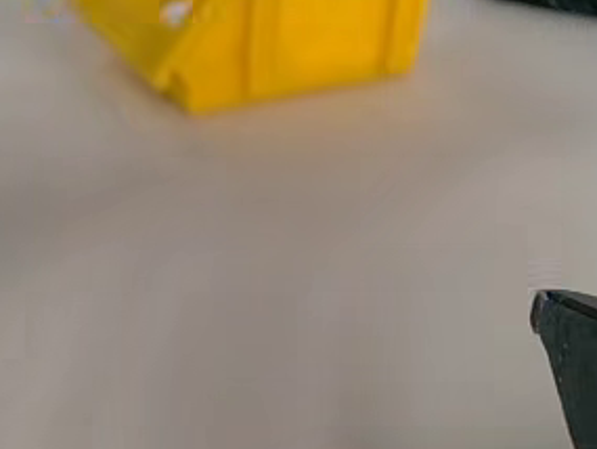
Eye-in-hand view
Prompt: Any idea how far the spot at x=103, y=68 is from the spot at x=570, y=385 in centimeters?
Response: Roughly 44.0 cm in a straight line.

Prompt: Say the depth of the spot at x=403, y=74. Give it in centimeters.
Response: It's roughly 52.3 cm from the lens.

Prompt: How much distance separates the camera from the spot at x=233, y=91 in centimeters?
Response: Roughly 43.1 cm.

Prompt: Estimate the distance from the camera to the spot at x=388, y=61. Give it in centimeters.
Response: 47.7 cm.

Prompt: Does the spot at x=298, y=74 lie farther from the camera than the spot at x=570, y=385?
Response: Yes.

